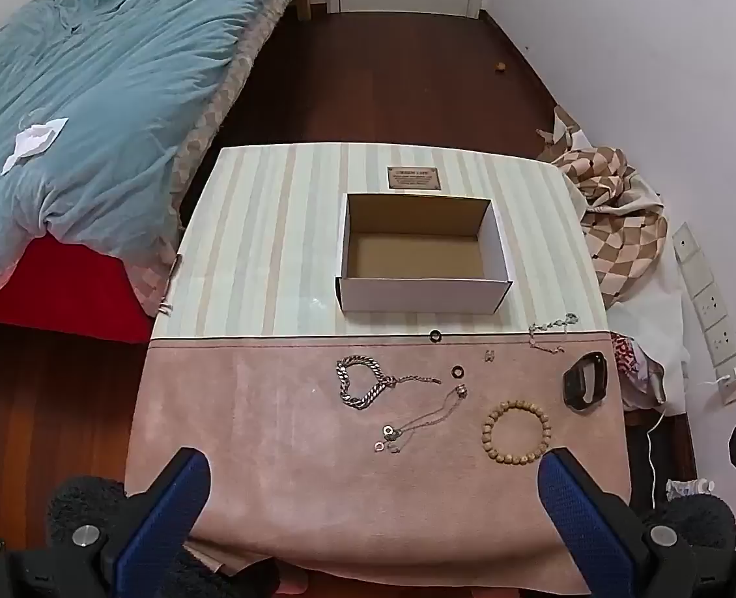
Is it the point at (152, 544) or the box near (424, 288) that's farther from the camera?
the box near (424, 288)
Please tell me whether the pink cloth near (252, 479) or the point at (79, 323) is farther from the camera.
the point at (79, 323)
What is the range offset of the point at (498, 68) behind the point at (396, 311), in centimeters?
116.3 cm
